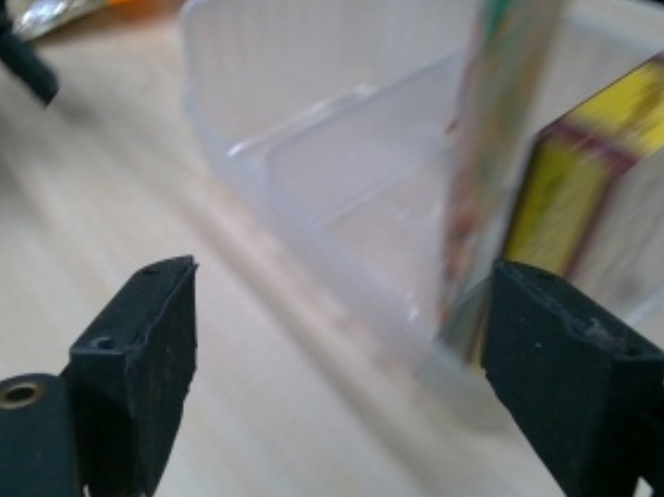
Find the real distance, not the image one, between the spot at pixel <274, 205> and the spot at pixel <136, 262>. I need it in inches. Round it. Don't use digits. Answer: three inches
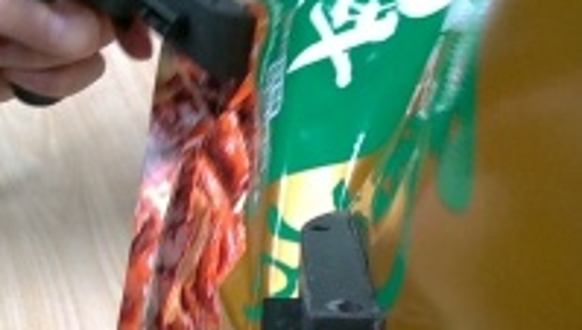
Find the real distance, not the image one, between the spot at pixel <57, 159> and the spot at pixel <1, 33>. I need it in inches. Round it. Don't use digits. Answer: six inches
